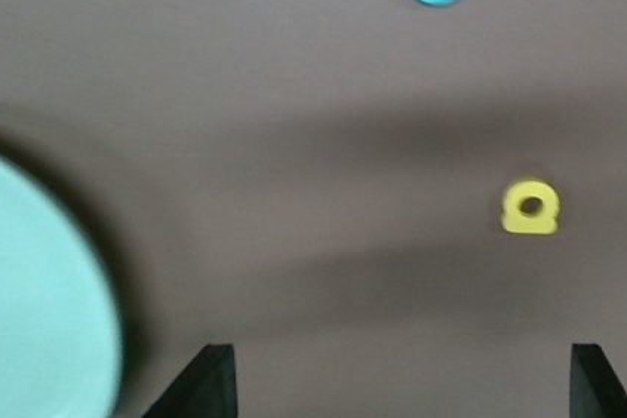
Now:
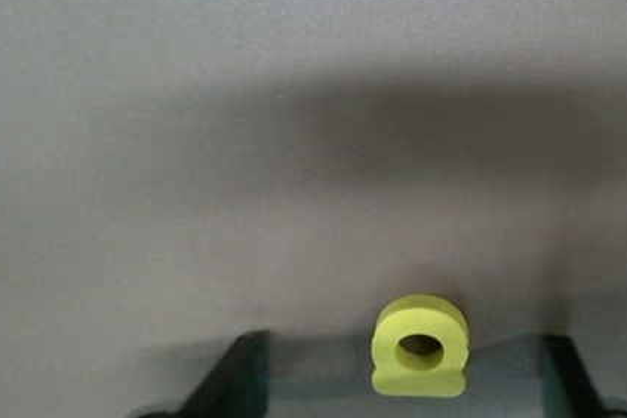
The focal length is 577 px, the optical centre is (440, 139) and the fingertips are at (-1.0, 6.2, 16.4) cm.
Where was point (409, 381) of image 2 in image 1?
[525, 224]
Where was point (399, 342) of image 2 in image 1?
[519, 201]
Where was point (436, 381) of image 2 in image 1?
[540, 224]
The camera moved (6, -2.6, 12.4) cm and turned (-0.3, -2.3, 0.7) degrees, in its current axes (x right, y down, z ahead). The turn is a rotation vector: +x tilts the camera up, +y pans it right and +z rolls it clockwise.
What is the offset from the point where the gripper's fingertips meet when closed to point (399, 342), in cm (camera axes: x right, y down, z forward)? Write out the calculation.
Match in image 1: (519, 201)
Lens distortion: small
Without the rotation = (519, 201) rotated by (0.3, 2.3, -0.7) degrees = (543, 197)
Parallax in y = 197 − 342 = -145 px
Pixels from centre = 197 − 139 = 58 px
Depth = (focal length × move down − pixels from centre × move ahead) ÷ parallax = (577 × (-2.6) − 58 × 12.4) ÷ (-145) = (-1500.2 − 719.2) ÷ (-145) = -2219.4 ÷ (-145) = 15.3 cm
Right of the camera = (x − centre x) × depth ÷ focal length = (399 − 440) × 15.3 ÷ 577 = -1.1 cm
Down from the camera = (y − centre y) × depth ÷ focal length = (342 − 139) × 15.3 ÷ 577 = 5.4 cm
From the fingertips = (right, down, depth) − fingertips = (-1.1, 5.4, 15.3) − (-1.0, 6.2, 16.4) = (-0.1, -0.8, -1.1) cm
Is that point where the fingertips would close? yes
